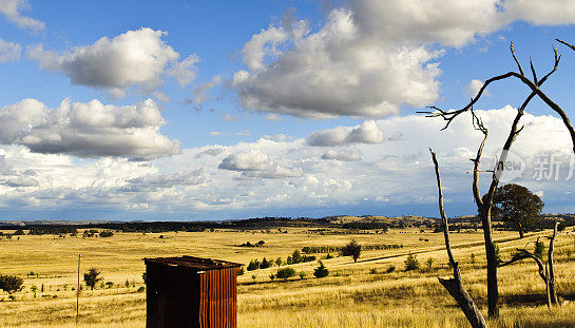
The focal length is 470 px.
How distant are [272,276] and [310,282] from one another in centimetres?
838

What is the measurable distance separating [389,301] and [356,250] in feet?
108

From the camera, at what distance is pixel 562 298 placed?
21.1 m

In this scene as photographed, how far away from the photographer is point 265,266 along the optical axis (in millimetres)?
66619

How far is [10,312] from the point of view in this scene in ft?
112

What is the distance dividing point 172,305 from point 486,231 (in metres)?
9.93

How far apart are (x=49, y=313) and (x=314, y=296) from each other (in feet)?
62.0

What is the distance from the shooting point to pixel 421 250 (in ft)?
230

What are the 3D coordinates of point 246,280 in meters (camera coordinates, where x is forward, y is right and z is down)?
(48.28, -4.17, 11.98)

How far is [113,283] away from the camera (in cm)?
5912

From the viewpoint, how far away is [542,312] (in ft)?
54.0

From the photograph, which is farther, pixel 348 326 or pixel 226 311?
pixel 348 326

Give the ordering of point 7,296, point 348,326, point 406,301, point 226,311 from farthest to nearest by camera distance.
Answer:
1. point 7,296
2. point 406,301
3. point 348,326
4. point 226,311

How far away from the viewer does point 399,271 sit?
4078 cm

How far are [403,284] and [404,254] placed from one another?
101 ft

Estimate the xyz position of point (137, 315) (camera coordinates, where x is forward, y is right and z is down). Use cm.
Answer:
(2784, -877, 896)

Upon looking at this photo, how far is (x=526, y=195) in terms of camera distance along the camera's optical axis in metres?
62.3

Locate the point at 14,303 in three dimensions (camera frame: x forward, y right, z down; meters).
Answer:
(40.17, -22.87, 11.72)

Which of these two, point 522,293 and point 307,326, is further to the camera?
point 522,293

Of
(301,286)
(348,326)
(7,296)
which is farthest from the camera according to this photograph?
(7,296)

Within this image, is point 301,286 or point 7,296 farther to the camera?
point 7,296

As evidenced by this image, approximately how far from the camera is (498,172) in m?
15.3

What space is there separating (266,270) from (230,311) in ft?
151
